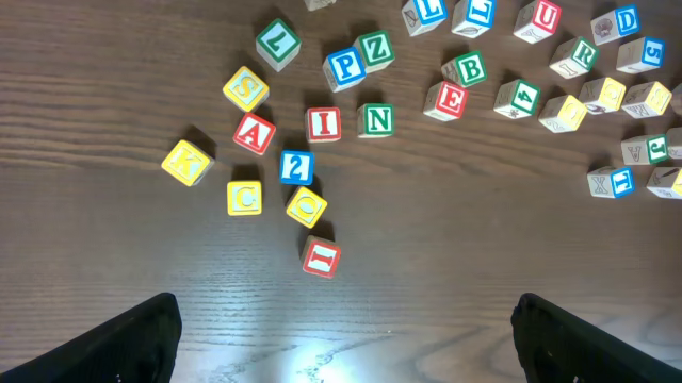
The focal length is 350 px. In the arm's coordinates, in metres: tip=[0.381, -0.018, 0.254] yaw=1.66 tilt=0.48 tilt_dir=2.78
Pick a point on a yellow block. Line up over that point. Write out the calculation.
Yellow block: pixel (306, 206)
Going straight down, the gripper lands at: (285, 217)
Gap right in the image ≈ 0.017 m
Gap up in the image ≈ 0.013 m
Image right, in the arm's axes = (cos(yaw), sin(yaw)) = (cos(1.66), sin(1.66)) = (-0.089, 0.996)
Image up, in the arm's axes = (-sin(yaw), cos(yaw)) = (-0.996, -0.089)
Move = gap right × image right + gap up × image up = 0.017 × (-0.089, 0.996) + 0.013 × (-0.996, -0.089) = (-0.014, 0.016) m
Target = tip + move = (0.381, -0.018) + (-0.014, 0.016) = (0.367, -0.002) m
Distance to move = √((-0.014)² + 0.016²) = 0.021 m
Lined up before the move (within 0.02 m)? 0.021 ≥ 0.02, so no
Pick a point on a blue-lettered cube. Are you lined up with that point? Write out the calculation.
Blue-lettered cube: pixel (342, 67)
Going straight down, the gripper lands at: (285, 217)
Gap right in the image ≈ 0.049 m
Gap up in the image ≈ 0.143 m
Image right, in the arm's axes = (cos(yaw), sin(yaw)) = (cos(1.66), sin(1.66)) = (-0.089, 0.996)
Image up, in the arm's axes = (-sin(yaw), cos(yaw)) = (-0.996, -0.089)
Move = gap right × image right + gap up × image up = 0.049 × (-0.089, 0.996) + 0.143 × (-0.996, -0.089) = (-0.147, 0.036) m
Target = tip + move = (0.381, -0.018) + (-0.147, 0.036) = (0.234, 0.018) m
Distance to move = √((-0.147)² + 0.036²) = 0.151 m
Lined up (within 0.02 m)? 0.151 ≥ 0.02, so no
